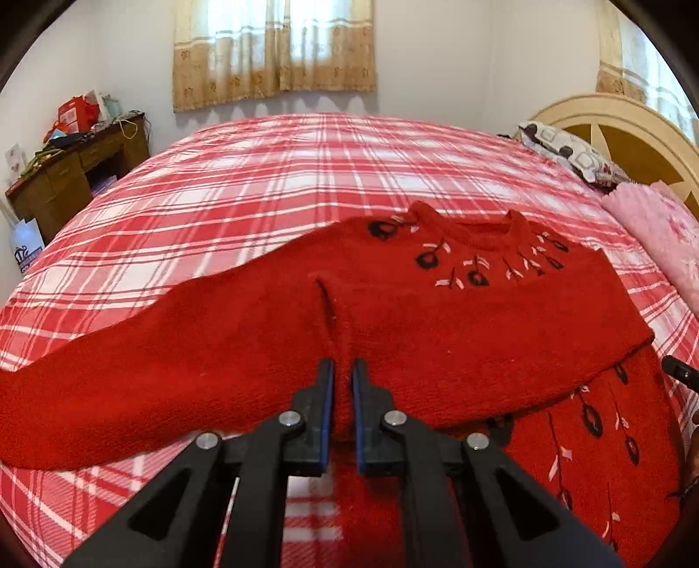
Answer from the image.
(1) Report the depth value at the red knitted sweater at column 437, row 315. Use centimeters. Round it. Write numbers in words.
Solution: eighteen centimetres
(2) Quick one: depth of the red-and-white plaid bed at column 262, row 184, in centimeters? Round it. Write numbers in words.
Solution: thirty-five centimetres
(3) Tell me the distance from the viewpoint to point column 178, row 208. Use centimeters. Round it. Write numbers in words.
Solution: thirty centimetres
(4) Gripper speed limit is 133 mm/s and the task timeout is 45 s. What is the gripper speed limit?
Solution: The gripper speed limit is 133 mm/s.
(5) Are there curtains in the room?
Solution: Yes, there are curtains hanging at the back of the room.
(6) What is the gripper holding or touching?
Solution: A fold of red fabric
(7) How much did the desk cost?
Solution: I can't tell the desk's price from a photo.
